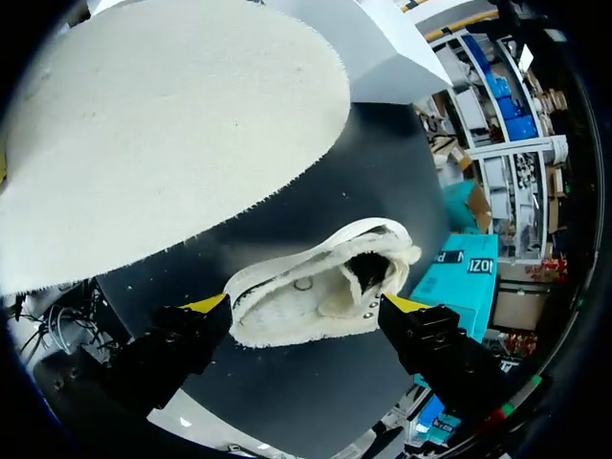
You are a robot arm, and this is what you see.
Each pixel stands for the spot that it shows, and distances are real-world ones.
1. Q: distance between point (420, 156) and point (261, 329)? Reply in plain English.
Just about 46.7 cm.
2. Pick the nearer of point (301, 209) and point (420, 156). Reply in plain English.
The nearer one is point (301, 209).
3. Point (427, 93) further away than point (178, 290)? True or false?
True.
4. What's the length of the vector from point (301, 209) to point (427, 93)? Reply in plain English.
roughly 39.0 cm
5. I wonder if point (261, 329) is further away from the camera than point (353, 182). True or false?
False.
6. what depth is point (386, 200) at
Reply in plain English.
Point (386, 200) sits about 32.0 cm away.
